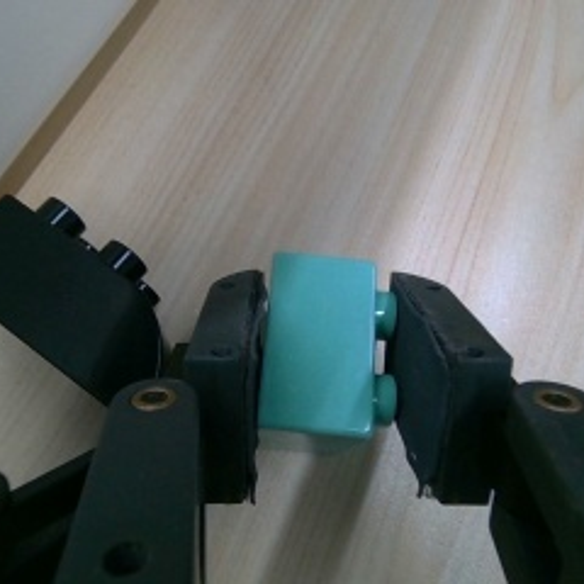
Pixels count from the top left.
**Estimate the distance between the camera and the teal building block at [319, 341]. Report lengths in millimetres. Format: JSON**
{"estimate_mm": 82}

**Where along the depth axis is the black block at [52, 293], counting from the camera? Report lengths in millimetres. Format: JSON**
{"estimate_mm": 92}

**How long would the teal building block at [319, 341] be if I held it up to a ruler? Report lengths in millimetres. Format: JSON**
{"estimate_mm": 29}

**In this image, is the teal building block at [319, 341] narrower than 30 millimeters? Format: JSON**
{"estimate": true}

